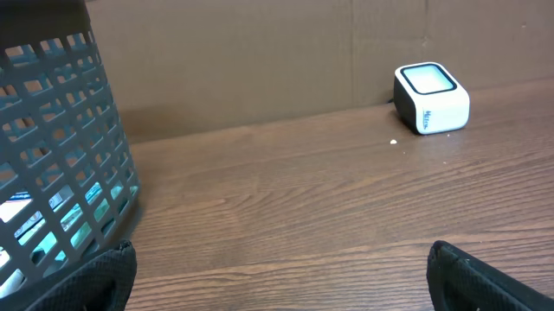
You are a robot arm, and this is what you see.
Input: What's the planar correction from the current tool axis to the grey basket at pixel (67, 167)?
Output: Left by 20.9 cm and down by 5.9 cm
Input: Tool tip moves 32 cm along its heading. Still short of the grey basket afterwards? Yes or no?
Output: No
